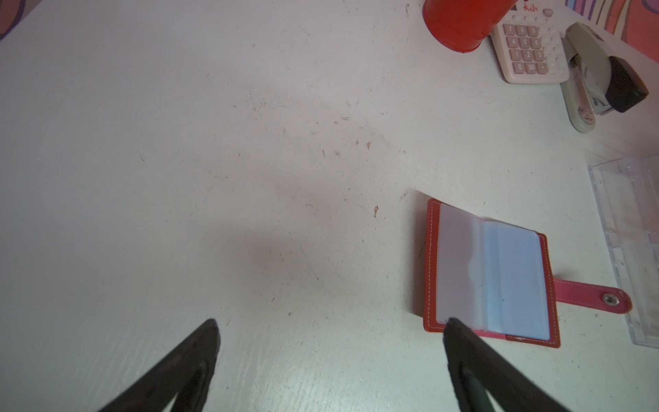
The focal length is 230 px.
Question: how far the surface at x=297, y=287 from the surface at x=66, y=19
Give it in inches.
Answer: 11.3

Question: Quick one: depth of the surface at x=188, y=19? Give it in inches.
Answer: 8.7

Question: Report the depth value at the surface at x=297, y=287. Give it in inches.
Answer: 7.3

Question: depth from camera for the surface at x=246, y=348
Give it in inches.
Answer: 6.6

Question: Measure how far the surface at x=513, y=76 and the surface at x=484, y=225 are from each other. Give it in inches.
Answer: 8.0

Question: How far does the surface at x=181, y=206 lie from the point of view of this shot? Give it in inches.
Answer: 7.1

